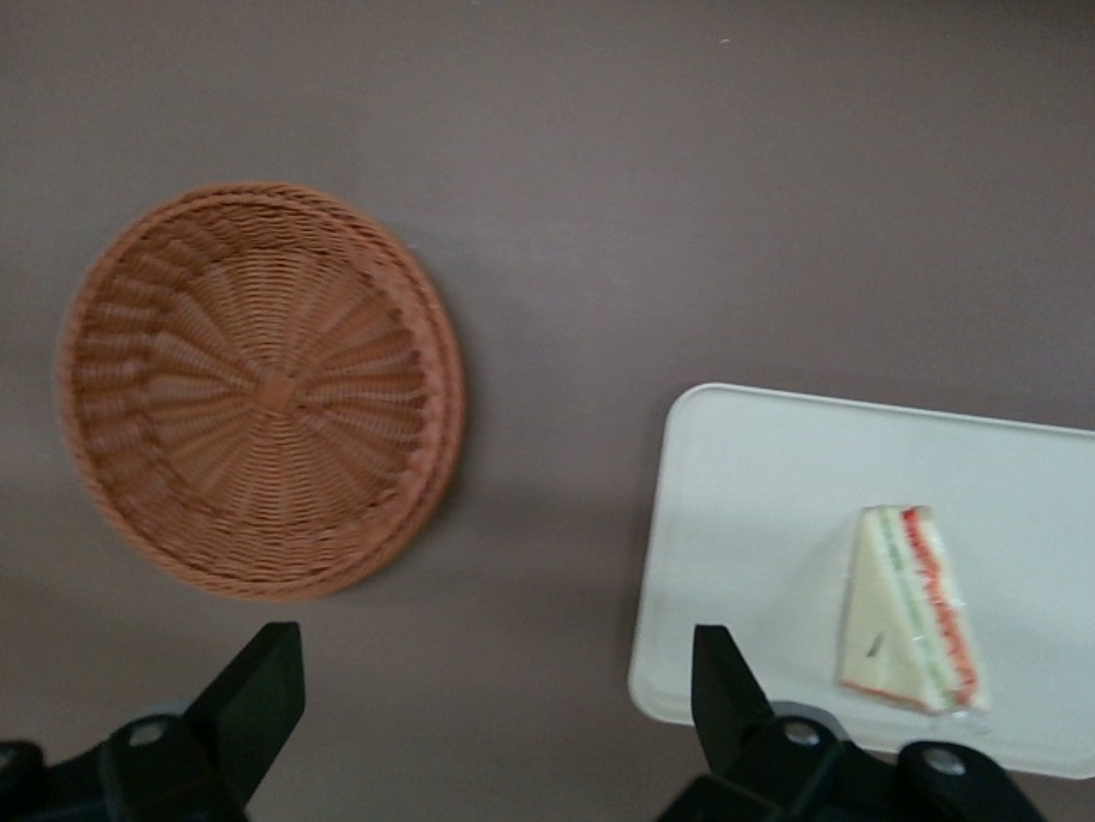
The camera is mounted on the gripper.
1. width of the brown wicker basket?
11.3 inches
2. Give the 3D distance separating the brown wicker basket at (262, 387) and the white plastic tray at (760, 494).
15.2 inches
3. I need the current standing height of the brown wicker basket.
2.3 inches
